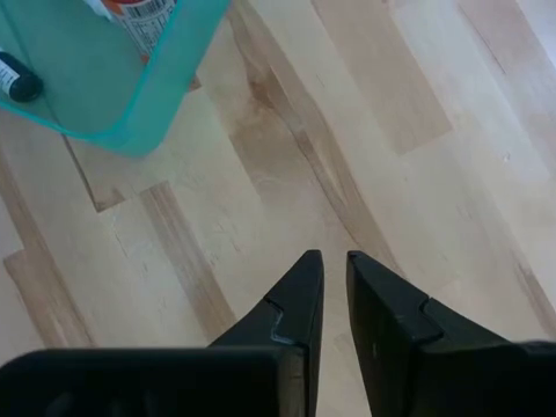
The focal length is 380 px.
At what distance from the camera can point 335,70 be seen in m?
0.241

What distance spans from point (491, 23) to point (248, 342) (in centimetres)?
28.1

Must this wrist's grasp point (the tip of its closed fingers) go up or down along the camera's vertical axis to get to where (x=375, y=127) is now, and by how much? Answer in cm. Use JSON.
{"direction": "up", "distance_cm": 6.9}

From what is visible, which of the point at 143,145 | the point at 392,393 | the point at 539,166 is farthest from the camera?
the point at 539,166

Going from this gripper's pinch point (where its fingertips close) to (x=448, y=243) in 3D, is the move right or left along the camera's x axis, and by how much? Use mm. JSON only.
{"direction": "right", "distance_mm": 87}

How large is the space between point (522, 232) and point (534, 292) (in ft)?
0.125

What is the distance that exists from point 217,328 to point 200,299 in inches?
0.75

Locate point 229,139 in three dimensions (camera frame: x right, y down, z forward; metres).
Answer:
(-0.029, -0.042, 0.234)

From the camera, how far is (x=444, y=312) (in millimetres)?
69

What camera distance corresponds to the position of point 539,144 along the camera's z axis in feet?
0.773

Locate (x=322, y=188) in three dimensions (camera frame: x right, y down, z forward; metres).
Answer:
(0.028, -0.012, 0.231)

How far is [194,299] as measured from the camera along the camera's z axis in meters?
0.221

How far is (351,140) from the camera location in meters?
0.235

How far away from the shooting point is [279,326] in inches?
2.58

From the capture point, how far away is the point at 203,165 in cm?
23.2

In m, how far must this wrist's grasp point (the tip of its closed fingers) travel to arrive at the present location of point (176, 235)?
0.141

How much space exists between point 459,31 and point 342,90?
93mm

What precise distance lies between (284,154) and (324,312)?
0.320 feet

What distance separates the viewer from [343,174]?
0.761ft

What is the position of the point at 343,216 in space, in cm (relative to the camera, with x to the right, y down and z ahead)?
(4.0, 0.5, 22.9)

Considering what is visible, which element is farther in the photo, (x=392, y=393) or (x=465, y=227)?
(x=465, y=227)

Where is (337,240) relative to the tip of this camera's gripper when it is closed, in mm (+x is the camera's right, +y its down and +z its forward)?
(18, 1, 119)

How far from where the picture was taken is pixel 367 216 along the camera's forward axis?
229 mm

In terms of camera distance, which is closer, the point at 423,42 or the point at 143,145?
the point at 143,145

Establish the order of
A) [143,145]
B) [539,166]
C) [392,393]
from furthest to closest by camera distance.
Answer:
[539,166]
[143,145]
[392,393]

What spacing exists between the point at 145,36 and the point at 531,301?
0.266 m
